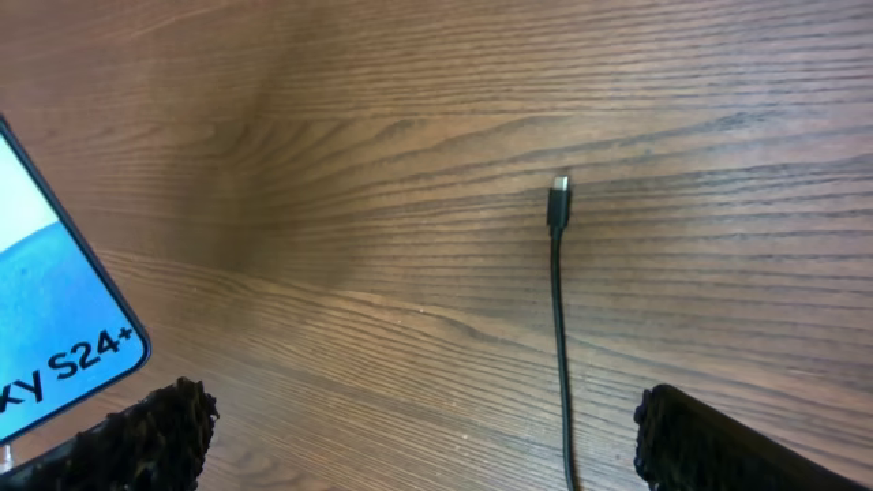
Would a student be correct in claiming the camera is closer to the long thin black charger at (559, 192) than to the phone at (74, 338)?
No.

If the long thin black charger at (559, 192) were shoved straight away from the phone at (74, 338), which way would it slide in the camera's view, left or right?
Right.

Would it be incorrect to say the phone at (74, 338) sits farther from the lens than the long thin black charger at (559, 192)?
Yes.

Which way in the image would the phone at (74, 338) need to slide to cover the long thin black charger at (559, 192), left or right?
Right.

